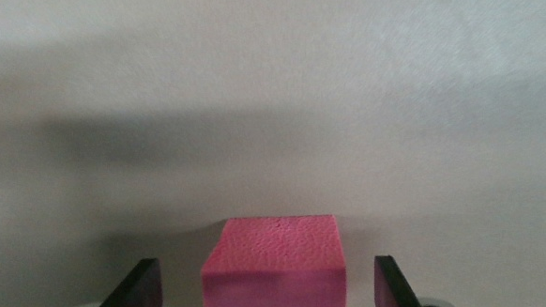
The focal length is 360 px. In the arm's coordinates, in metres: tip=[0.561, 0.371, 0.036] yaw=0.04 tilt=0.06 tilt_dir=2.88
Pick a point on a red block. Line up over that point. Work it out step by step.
Red block: pixel (275, 283)
Spot straight below the gripper: (269, 261)
Offset right in the image ≈ 0.005 m
Offset up in the image ≈ 0.003 m
Image right, in the arm's axes = (cos(yaw), sin(yaw)) = (cos(0.04), sin(0.04)) = (0.999, 0.040)
Image up, in the arm's axes = (-sin(yaw), cos(yaw)) = (-0.040, 0.999)
Move = offset right × image right + offset up × image up = 0.005 × (0.999, 0.040) + 0.003 × (-0.040, 0.999) = (0.005, 0.003) m
New position = tip + move = (0.561, 0.371) + (0.005, 0.003) = (0.566, 0.374) m
Length of the move = √(0.005² + 0.003²) = 0.006 m
Lined up before the move (within 0.02 m)? 0.006 < 0.02, so yes
